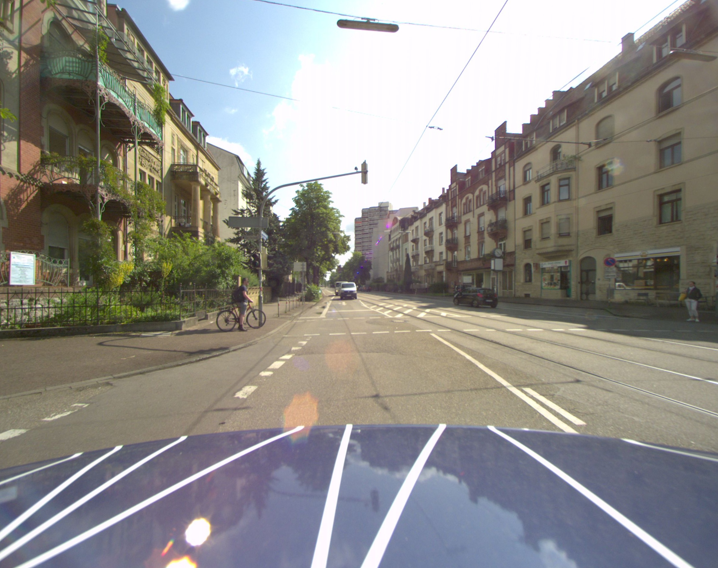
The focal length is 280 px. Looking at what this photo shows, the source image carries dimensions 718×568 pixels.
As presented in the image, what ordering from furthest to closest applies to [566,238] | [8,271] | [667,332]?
[566,238], [667,332], [8,271]

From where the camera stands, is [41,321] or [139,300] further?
[139,300]

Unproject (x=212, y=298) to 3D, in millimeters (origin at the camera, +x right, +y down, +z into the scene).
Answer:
(-7178, 699, 13193)

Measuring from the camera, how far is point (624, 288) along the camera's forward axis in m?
22.2

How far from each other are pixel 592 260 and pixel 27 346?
3170 centimetres

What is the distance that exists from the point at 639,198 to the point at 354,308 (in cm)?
2063

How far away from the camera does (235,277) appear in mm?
15042

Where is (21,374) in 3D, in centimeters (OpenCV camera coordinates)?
(-635, 170, 495)

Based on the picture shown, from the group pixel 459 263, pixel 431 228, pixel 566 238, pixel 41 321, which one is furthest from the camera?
pixel 431 228

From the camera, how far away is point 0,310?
7034mm

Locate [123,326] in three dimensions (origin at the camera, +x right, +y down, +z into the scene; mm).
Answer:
(-7228, 1302, 8177)

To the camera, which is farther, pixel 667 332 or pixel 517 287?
pixel 517 287

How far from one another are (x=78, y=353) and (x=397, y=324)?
9478 mm

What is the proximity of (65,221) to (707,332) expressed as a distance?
24.7m

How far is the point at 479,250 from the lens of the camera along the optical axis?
3799 cm

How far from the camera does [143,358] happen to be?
625 cm

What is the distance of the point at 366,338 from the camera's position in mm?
8553

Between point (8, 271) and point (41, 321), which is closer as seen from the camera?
point (8, 271)

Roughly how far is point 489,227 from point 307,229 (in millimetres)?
23441

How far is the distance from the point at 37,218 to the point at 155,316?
212 inches

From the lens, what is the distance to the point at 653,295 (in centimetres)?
1849

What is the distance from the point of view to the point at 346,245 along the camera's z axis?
51402 mm

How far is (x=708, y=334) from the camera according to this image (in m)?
9.18
